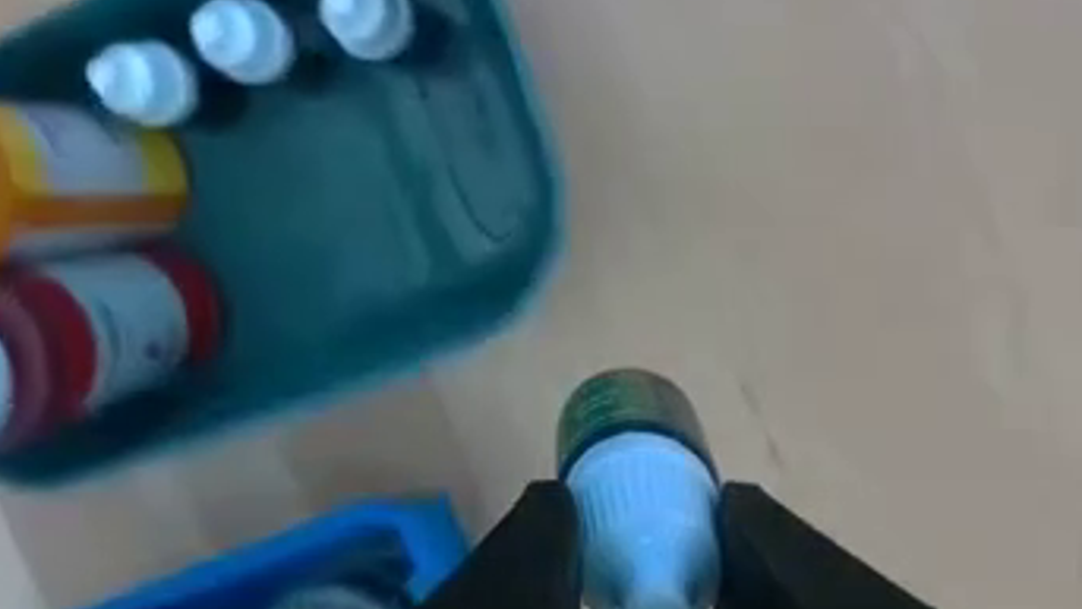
If someone blew on the blue tray near (200, 607) from the side facing the middle of the photo, which way would it drift in the image, left or right? -> left
Turning the picture 90 degrees clockwise into portrait, which half would hold the tiny white-capped bottle near (137, 74), the bottom or top? -> top
